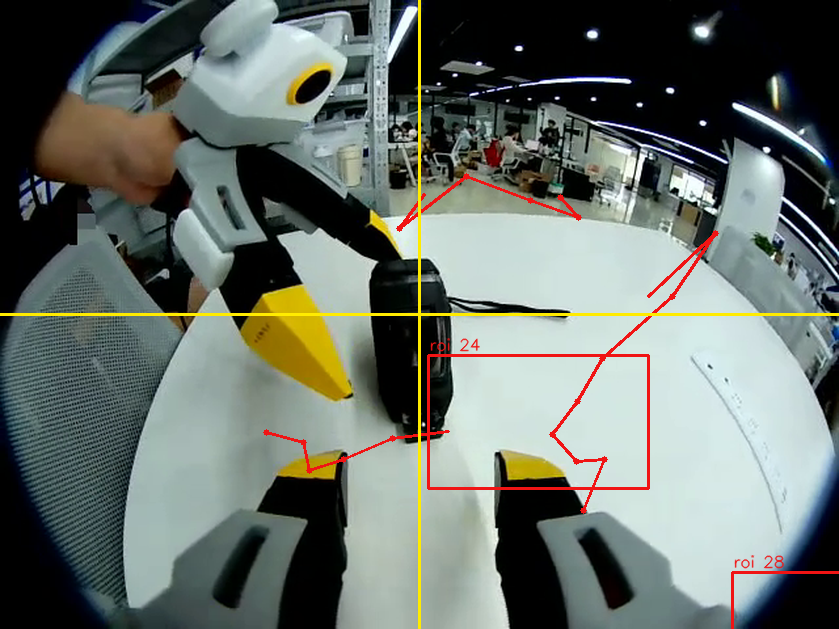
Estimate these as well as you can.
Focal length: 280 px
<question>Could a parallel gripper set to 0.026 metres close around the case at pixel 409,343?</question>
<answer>Nope</answer>
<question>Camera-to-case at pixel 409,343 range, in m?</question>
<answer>0.144 metres</answer>
